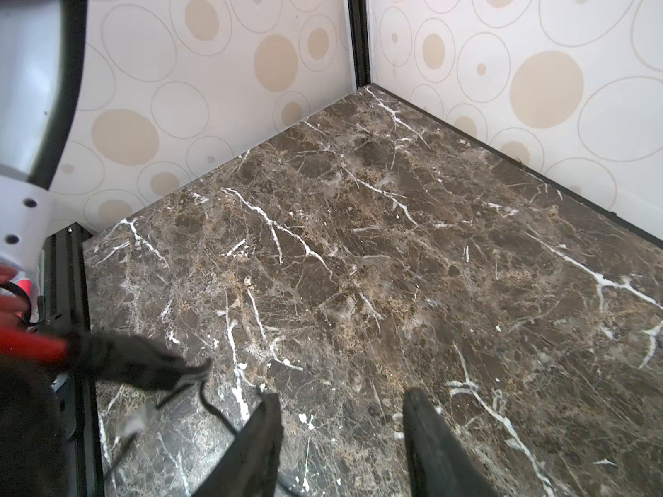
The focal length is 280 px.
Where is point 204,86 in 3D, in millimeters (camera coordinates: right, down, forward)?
(-255, -307, 571)

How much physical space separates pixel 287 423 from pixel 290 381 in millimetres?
42

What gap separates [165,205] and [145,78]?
0.215 metres

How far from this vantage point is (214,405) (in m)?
0.349

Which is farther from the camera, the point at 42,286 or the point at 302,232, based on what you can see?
the point at 42,286

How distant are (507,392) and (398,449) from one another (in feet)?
0.432

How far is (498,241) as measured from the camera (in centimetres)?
39.5

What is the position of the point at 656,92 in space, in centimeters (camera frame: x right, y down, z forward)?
(38.7, -17.3, 31.2)

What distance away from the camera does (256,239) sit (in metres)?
0.482

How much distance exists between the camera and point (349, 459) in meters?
0.293

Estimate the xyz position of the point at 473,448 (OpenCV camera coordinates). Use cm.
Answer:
(14.3, 18.8, 27.7)

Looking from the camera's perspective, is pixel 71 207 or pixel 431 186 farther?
pixel 71 207

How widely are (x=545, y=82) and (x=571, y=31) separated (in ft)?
0.205

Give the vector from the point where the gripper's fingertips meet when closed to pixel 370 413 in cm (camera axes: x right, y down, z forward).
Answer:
(4.1, 12.3, 21.6)

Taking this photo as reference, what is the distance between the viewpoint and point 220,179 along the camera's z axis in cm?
59.0

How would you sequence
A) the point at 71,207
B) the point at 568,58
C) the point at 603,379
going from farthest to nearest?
the point at 71,207 > the point at 568,58 > the point at 603,379

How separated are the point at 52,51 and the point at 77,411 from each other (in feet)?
1.371

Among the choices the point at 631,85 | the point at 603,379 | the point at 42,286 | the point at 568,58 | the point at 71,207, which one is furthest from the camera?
the point at 71,207

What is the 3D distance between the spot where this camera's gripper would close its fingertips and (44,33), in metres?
0.179

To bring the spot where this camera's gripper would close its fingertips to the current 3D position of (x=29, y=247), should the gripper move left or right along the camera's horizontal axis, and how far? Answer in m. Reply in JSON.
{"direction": "left", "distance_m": 0.130}

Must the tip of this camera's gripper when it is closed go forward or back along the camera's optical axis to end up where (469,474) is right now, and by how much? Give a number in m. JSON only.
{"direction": "back", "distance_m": 0.035}

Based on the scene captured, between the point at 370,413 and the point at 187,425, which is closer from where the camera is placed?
the point at 370,413

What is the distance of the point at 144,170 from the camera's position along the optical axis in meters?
0.602

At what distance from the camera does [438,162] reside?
0.502 m

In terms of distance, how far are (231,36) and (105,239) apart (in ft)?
1.443

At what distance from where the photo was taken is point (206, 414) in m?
0.345

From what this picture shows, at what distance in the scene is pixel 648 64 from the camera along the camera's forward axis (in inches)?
12.06
